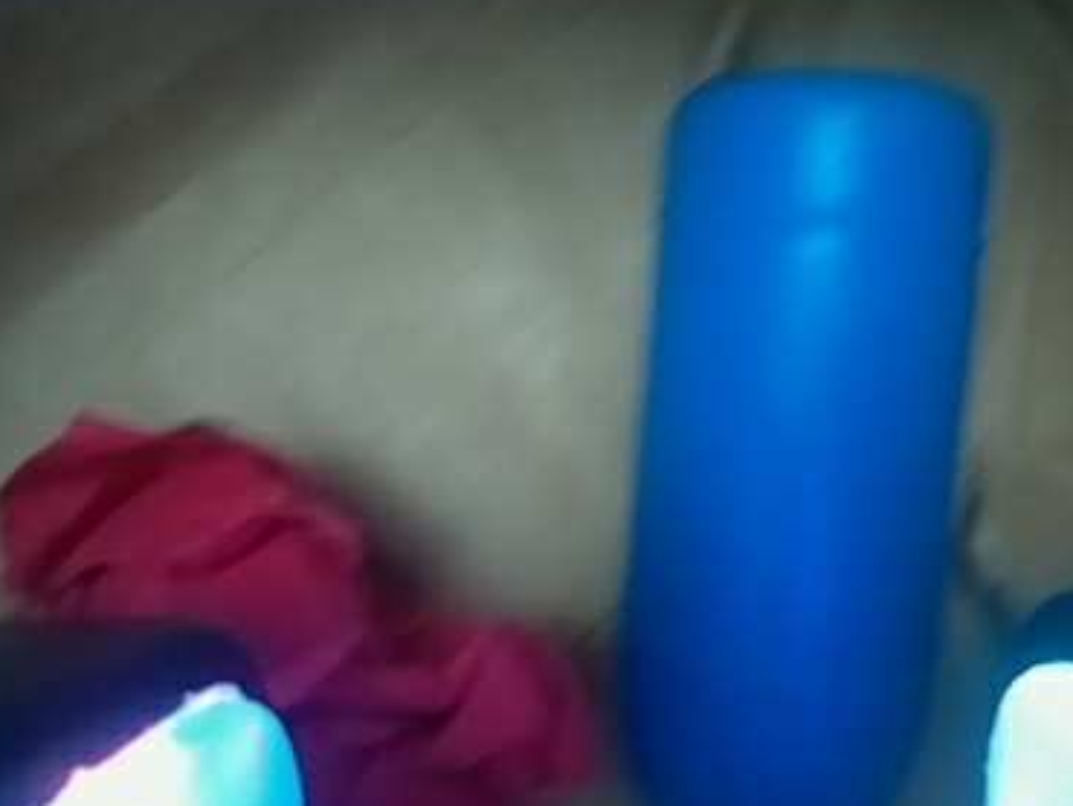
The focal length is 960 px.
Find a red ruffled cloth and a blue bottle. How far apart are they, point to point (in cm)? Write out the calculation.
Red ruffled cloth: at (436, 723), depth: about 8.8 cm
Blue bottle: at (822, 189), depth: about 8.6 cm
Difference in the image plane: about 6.0 cm
Depth difference = 8.8 - 8.6 = 0.2 cm
Straight-line distance = sqrt(difference in the image plane^2 + depth difference^2) = sqrt(6.0^2 + 0.2^2) = 6.0 cm
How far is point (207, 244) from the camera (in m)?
0.11
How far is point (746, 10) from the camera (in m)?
0.12
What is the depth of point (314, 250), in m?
0.11
